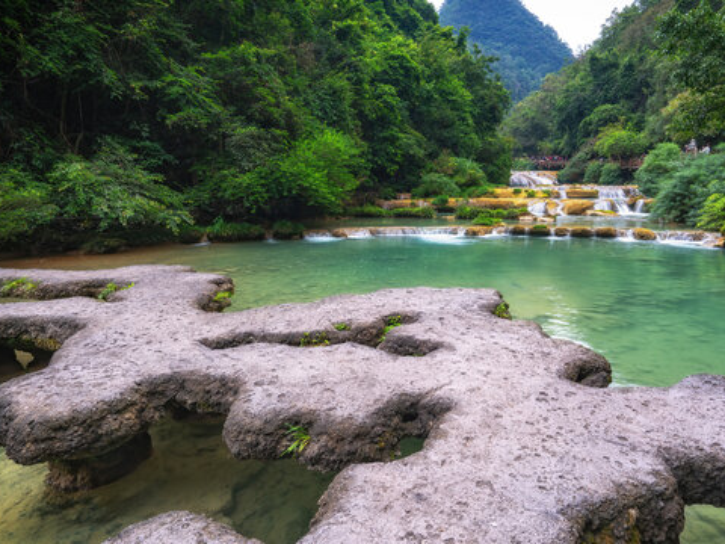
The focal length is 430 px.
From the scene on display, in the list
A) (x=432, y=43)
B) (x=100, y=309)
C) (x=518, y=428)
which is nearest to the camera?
(x=518, y=428)

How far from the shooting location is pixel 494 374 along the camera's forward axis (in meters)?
2.71

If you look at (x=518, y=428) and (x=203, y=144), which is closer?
(x=518, y=428)

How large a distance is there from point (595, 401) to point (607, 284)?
22.4 ft

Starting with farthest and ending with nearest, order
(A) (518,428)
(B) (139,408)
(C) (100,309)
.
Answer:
(C) (100,309)
(B) (139,408)
(A) (518,428)

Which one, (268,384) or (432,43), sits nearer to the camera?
(268,384)

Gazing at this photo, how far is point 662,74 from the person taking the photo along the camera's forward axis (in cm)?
3328

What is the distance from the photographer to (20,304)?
4614 millimetres

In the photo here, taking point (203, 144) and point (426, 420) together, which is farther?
point (203, 144)

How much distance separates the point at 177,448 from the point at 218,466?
1.29 ft

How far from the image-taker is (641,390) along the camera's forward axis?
249 cm

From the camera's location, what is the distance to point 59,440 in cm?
233

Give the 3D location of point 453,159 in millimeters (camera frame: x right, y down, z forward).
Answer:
(6653, -8081, 30332)

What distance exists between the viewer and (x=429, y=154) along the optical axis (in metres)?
31.7

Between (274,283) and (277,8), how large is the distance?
16.3m

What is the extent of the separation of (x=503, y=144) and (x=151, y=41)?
107 feet

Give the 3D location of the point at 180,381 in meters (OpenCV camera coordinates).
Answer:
(-1.14, 0.70, 2.85)

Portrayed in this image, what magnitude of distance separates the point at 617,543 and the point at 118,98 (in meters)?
15.3

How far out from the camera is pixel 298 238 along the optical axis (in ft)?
52.0

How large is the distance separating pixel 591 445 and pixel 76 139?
14.8 m

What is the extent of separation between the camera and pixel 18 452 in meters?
2.31

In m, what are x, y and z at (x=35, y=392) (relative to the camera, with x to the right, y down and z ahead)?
(-1.85, 0.69, 2.63)

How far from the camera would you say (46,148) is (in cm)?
1142
